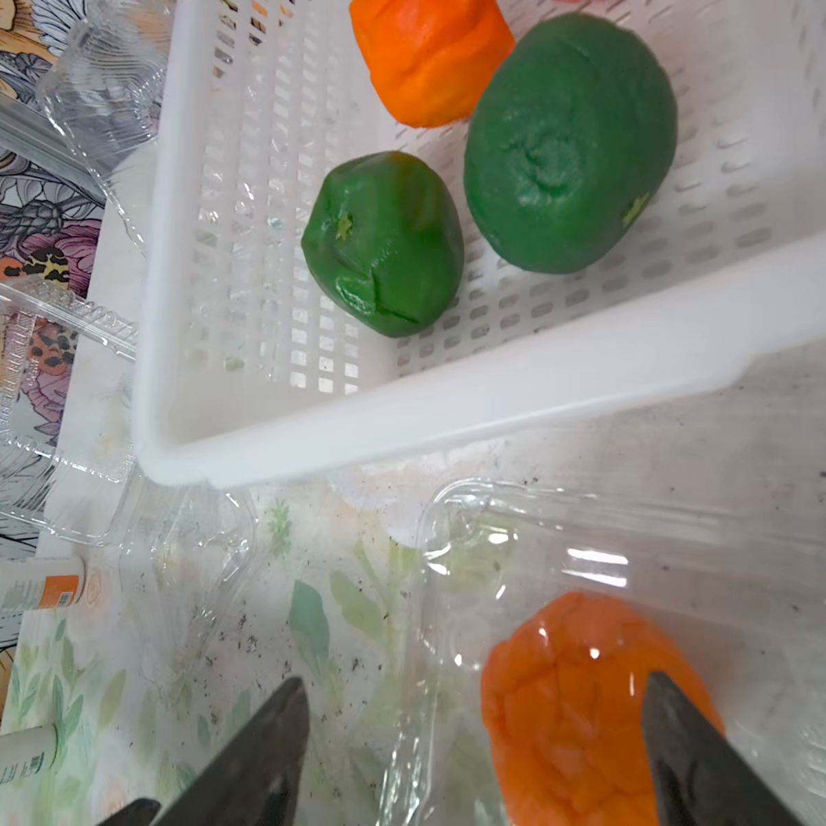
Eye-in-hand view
Measured against the claw, the lumpy orange at (568,672) lies right.
Measured against the claw, the white basket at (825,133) lies right.
Ignoring sideways offset, the lumpy orange at (568,672) is ahead of the fingertips along the gripper's axis by 3.1 cm.
The approach-axis offset between the TCP and the white basket is 11.7 cm.
Viewed through the wrist-mounted camera, the white basket is displaced vertically from the gripper's boresight by 10.2 cm up.
